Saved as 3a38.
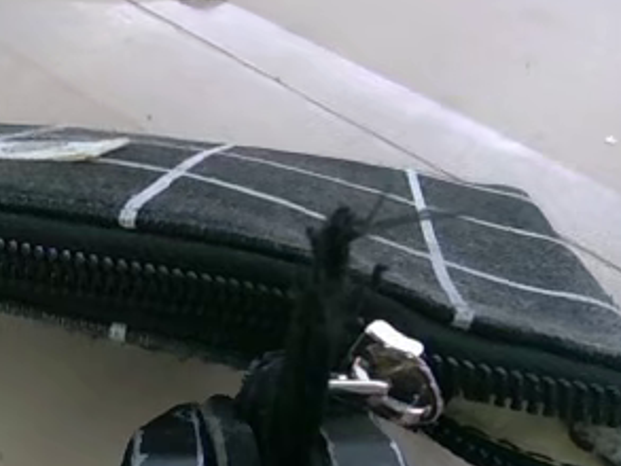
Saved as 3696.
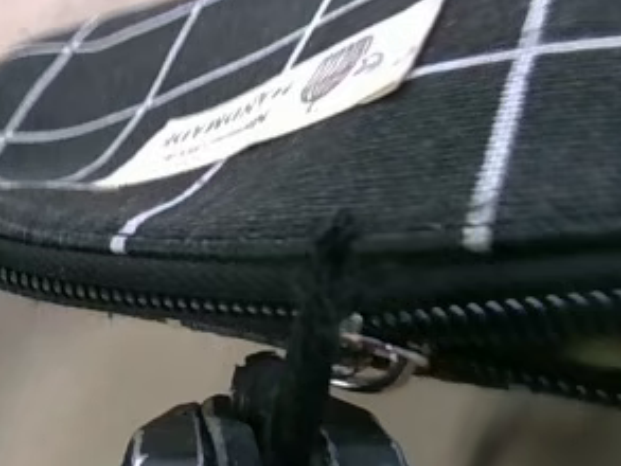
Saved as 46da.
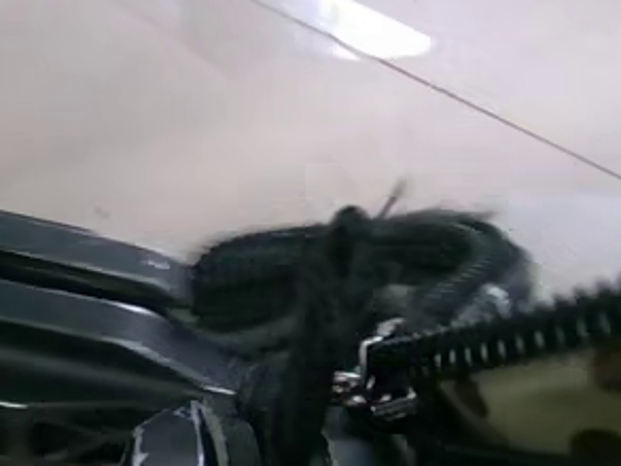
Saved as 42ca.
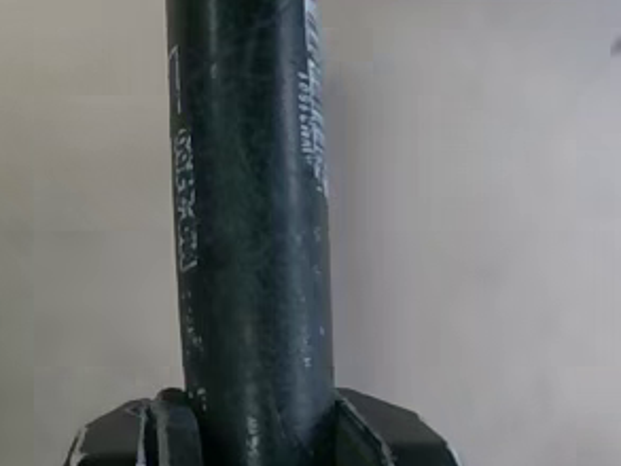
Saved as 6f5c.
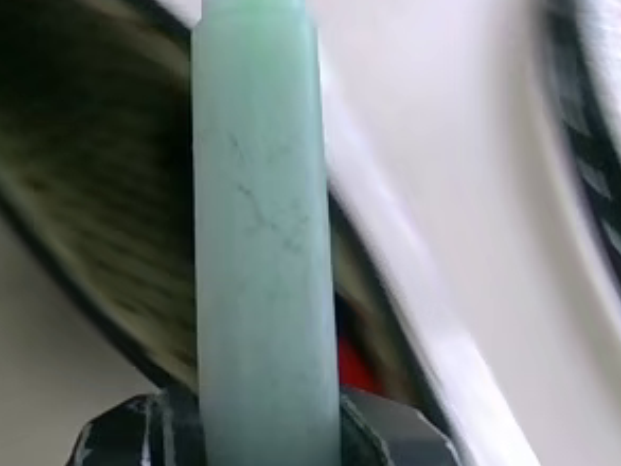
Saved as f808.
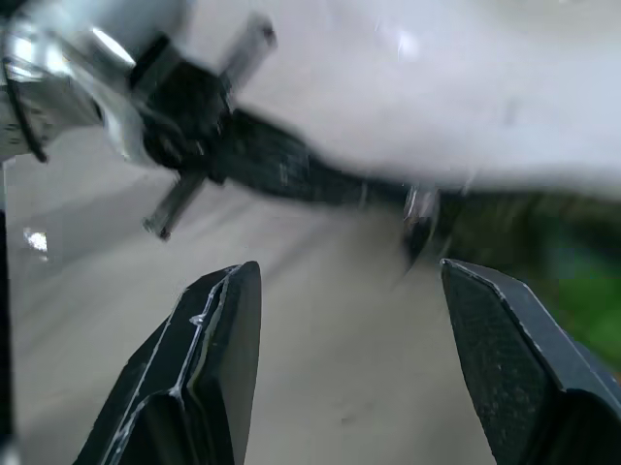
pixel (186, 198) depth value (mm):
236
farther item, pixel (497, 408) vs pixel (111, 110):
pixel (111, 110)
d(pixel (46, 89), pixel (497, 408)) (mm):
261
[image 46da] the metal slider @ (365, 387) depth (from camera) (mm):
83
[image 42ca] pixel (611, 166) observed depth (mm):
149
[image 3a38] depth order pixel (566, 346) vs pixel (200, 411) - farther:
pixel (566, 346)
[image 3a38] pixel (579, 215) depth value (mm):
207
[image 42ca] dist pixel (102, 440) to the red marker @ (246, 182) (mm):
32
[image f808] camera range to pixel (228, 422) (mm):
64
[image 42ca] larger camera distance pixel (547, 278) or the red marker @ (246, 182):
pixel (547, 278)
